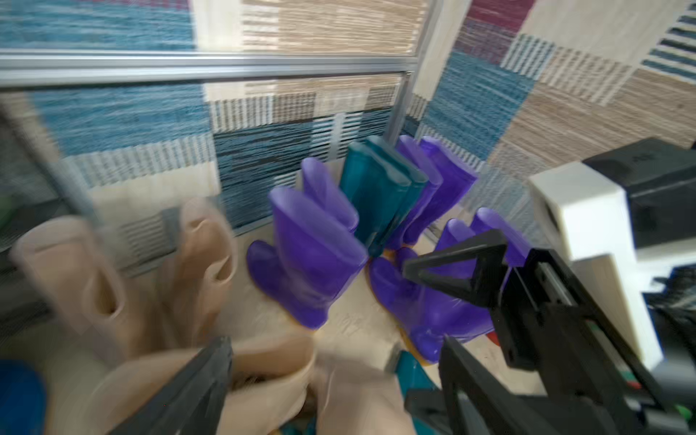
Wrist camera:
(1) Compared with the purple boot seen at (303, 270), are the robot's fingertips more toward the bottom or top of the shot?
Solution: The robot's fingertips are nearer the bottom of the shot than the purple boot seen at (303, 270).
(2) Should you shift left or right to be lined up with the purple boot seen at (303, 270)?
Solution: That's left.
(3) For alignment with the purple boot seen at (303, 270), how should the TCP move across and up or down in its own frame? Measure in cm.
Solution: You'd move 5.2 centimetres left and 16.4 centimetres down.
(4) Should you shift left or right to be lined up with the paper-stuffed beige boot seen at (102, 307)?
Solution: That's left.
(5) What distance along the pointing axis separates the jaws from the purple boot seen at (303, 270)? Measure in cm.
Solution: Approx. 24.1 centimetres.
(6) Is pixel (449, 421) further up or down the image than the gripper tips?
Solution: In the image, pixel (449, 421) appears further down.
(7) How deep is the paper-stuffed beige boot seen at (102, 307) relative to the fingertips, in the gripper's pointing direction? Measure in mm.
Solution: 107 millimetres.
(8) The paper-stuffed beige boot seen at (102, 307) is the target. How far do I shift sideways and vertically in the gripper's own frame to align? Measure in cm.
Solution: Go 22.4 centimetres left and 9.4 centimetres down.
